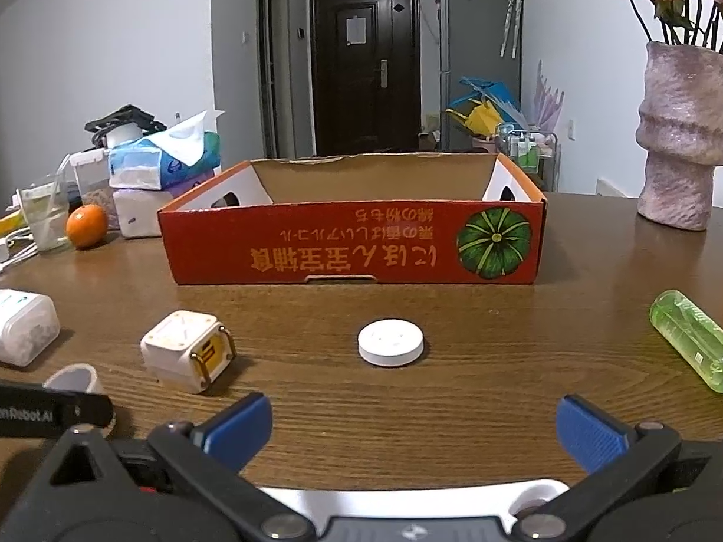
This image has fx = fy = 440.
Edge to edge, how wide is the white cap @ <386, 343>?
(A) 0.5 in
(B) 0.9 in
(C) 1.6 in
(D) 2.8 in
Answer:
(C) 1.6 in
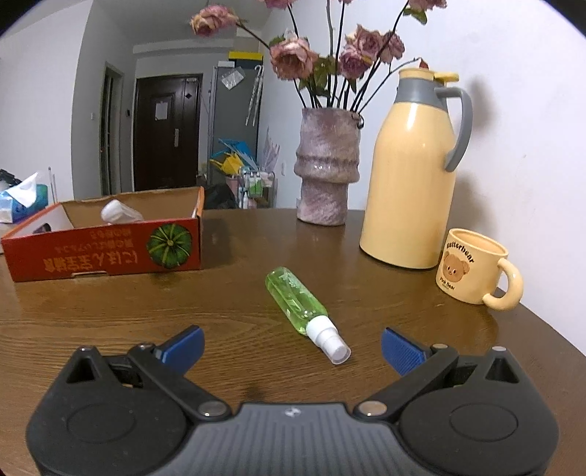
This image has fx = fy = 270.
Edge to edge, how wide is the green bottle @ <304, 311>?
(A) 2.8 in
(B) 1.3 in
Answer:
(B) 1.3 in
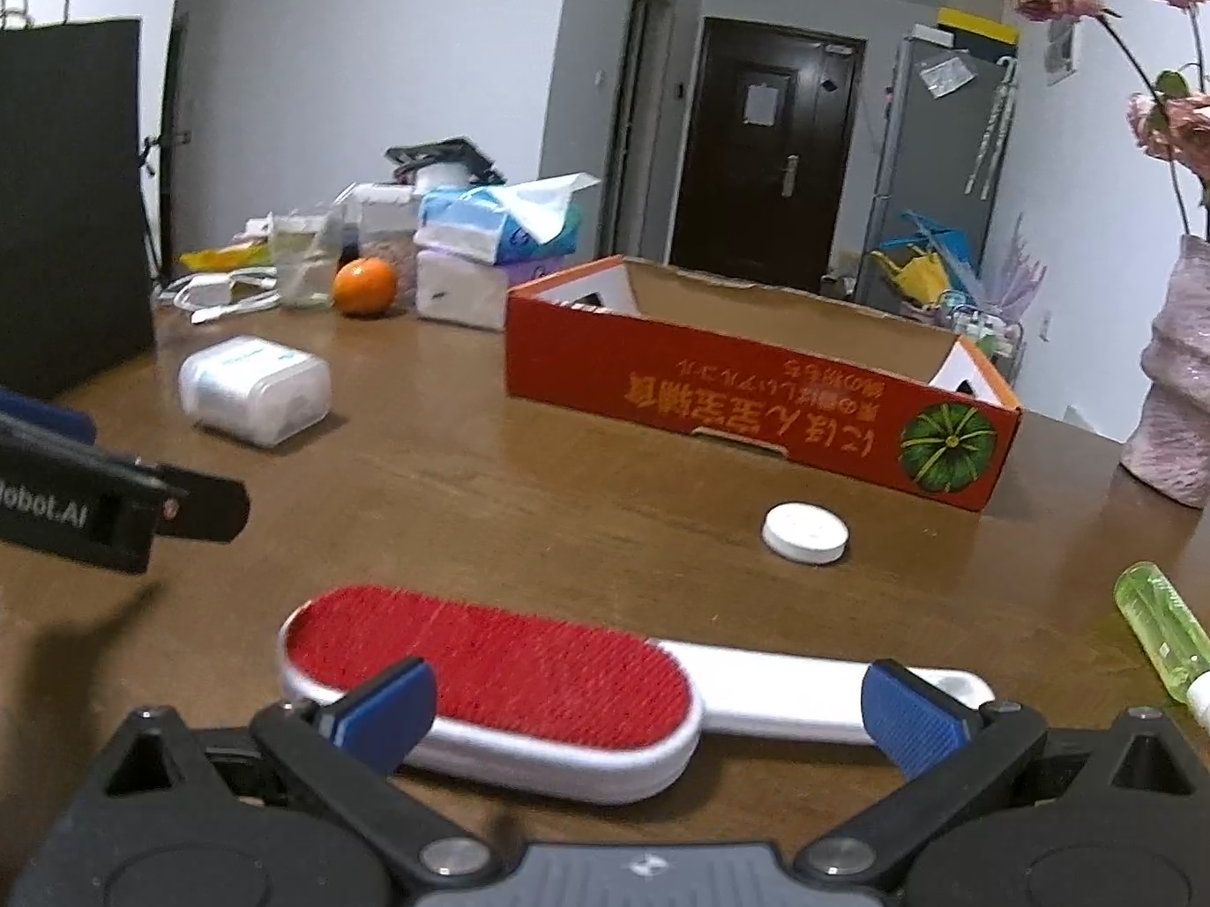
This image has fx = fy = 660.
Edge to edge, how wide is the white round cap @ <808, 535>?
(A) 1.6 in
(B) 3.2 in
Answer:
(A) 1.6 in
